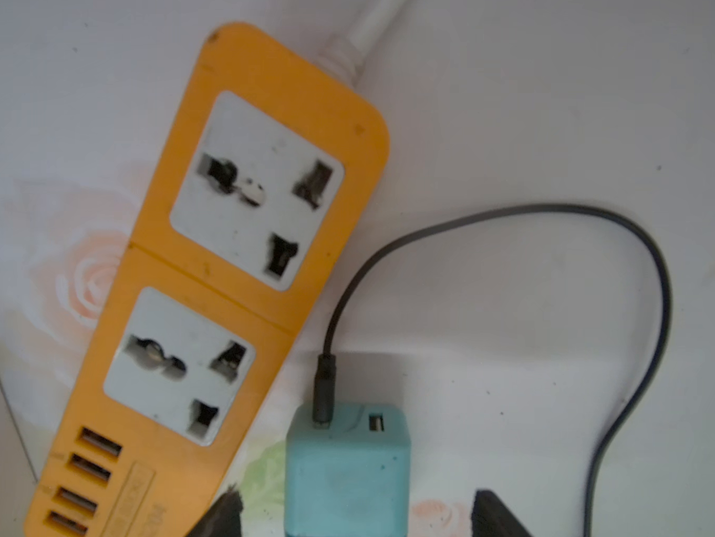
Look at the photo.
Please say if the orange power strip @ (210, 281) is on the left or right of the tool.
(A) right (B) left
B
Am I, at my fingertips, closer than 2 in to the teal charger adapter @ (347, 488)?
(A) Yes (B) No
A
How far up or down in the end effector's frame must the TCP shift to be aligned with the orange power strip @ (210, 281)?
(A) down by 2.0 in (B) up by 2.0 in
B
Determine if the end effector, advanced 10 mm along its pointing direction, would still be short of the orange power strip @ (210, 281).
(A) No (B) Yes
B
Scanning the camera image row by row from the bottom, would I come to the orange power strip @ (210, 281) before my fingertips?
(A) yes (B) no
B
